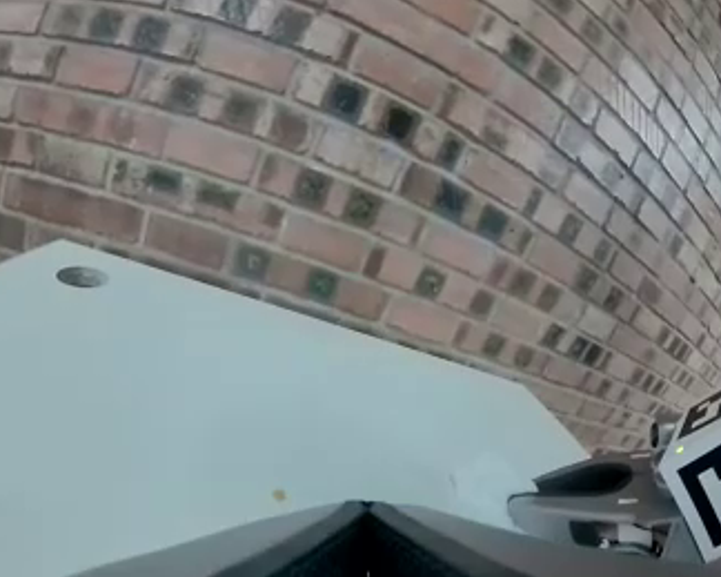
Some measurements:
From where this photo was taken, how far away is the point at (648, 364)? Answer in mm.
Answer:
670mm from the camera.
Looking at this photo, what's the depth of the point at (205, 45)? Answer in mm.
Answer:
I'd say 352mm.
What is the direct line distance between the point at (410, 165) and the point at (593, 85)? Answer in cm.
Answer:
Estimated: 34.3cm.
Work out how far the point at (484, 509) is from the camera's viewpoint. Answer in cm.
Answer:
The camera is 22.9cm from the point at (484, 509).
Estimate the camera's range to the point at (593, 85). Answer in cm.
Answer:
Roughly 44.2cm from the viewpoint.
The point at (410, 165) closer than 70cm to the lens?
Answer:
yes
